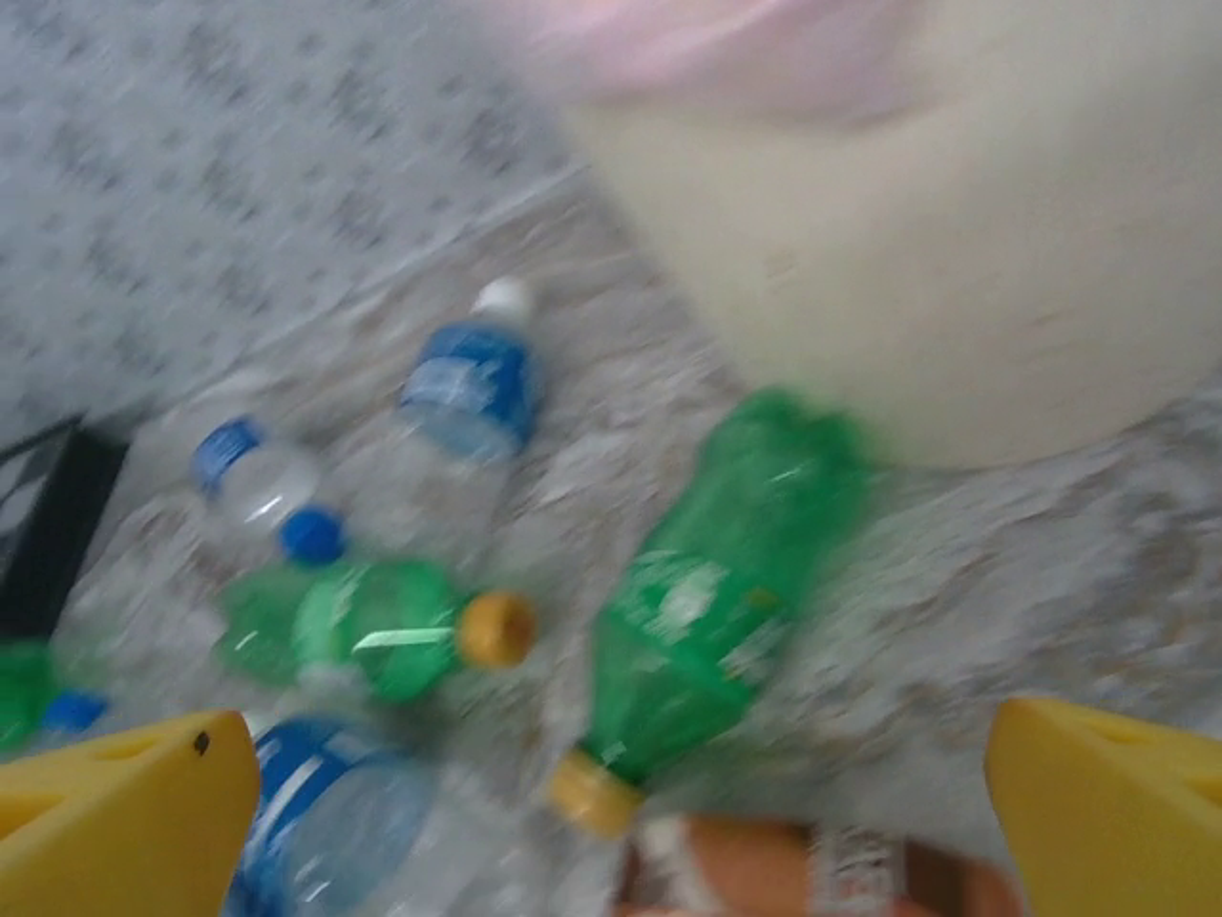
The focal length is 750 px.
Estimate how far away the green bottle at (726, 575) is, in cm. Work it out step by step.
True size: about 16.1 cm
Edges: (576, 820), (826, 415)
Size in pixels = sqrt((826 - 576)^2 + (820 - 415)^2) = 476 px
Distance = focal length * true size / size in pixels = 750 * 16.1 / 476 = 25.4 cm
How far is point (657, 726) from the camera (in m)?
0.236
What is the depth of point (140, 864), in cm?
7.3
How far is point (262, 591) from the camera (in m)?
0.341
